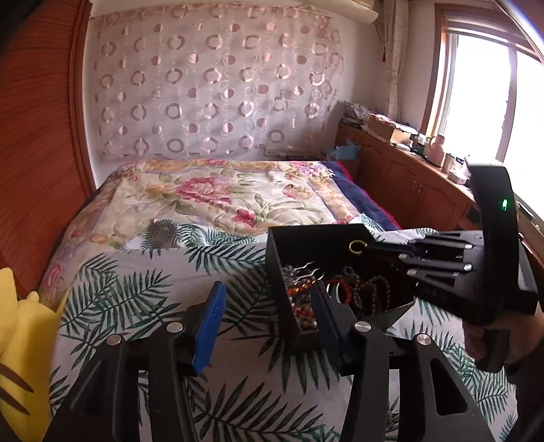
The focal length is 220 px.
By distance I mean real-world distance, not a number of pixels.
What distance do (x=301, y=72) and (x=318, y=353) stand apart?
6.797 ft

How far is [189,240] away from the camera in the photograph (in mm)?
613

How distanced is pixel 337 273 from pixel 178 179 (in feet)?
3.347

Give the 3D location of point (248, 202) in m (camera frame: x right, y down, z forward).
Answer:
(-0.103, -0.082, 0.931)

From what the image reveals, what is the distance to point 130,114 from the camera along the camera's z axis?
141.3 cm

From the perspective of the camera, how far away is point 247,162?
1.300m

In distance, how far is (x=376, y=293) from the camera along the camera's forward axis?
22.3 cm

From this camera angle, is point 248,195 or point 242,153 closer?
point 248,195

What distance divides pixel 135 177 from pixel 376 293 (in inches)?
45.52

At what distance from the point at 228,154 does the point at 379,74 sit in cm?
180.9

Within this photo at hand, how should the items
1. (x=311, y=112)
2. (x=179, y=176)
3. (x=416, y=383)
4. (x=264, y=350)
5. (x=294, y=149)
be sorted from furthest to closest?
(x=294, y=149) → (x=311, y=112) → (x=179, y=176) → (x=264, y=350) → (x=416, y=383)

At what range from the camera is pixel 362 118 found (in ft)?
5.711

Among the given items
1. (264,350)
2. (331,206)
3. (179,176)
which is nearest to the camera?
(264,350)

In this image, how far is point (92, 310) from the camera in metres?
0.168

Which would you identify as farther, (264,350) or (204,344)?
(264,350)

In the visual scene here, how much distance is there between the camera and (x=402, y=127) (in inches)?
55.07

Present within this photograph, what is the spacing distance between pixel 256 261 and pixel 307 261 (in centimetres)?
6.5

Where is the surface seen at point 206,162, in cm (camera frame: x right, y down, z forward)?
(-39.6, -35.9, 123.6)

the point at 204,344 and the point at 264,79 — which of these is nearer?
the point at 204,344

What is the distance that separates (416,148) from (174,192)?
181.3cm

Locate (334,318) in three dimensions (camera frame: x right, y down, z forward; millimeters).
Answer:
(25, 39, 77)

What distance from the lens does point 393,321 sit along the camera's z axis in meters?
0.185

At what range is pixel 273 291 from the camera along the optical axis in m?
0.228
